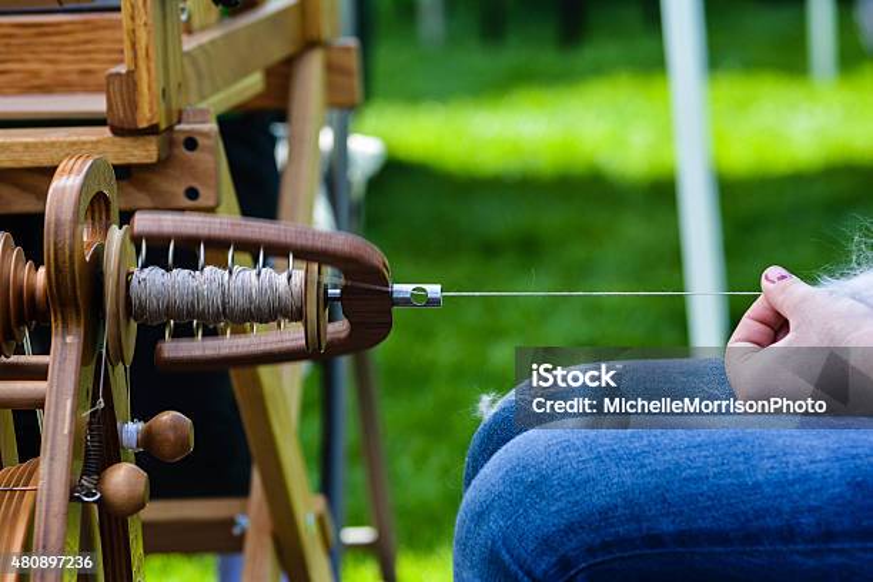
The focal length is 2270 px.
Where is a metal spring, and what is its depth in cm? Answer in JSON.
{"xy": [92, 460], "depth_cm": 129.7}
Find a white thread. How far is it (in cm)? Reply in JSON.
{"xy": [602, 294], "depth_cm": 137.0}
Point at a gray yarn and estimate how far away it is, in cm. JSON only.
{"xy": [216, 295], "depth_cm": 131.0}
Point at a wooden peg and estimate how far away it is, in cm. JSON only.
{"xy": [167, 437], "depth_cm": 131.9}
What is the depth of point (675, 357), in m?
1.342
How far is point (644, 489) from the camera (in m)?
1.218
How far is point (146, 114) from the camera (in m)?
1.543
